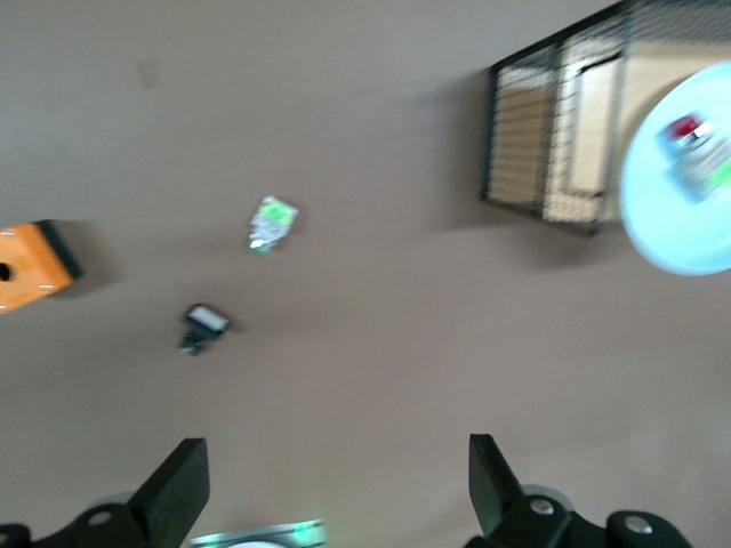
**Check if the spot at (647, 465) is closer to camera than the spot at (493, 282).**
no

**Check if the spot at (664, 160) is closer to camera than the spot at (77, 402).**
yes

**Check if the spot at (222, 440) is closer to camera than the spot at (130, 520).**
no

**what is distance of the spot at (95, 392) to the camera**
58.3 cm

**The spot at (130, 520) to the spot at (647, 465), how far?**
83.0 cm

